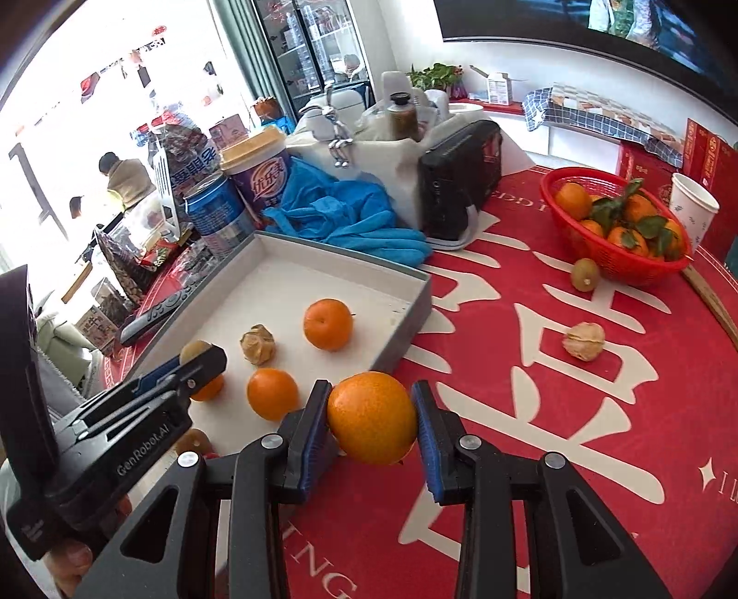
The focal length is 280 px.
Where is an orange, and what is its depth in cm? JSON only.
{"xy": [372, 421], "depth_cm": 9.3}
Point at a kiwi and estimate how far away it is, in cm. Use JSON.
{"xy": [585, 273], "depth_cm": 17.3}
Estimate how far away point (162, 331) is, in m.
0.223
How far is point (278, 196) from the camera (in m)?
0.288
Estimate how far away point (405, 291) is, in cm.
21.2
